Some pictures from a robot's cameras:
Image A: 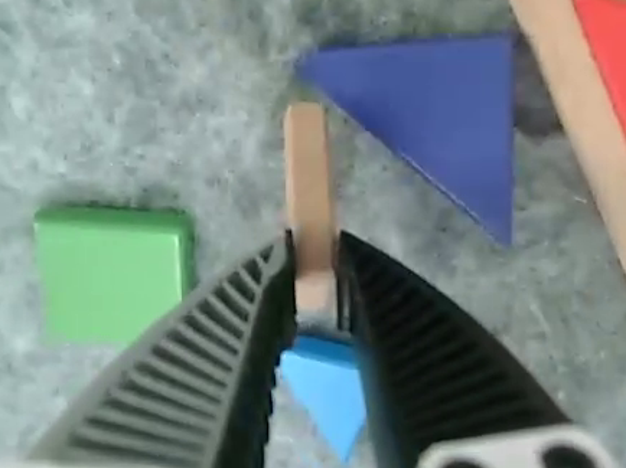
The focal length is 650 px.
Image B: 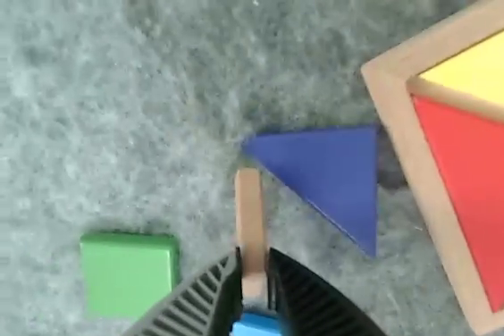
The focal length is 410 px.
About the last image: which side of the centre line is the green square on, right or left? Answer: left
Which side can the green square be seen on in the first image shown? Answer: left
